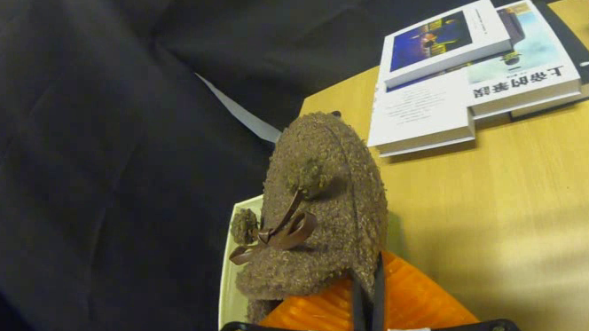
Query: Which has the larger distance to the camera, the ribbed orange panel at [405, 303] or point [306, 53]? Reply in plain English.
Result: Checking the ribbed orange panel at [405, 303] against point [306, 53], the farther from the camera turns out to be point [306, 53].
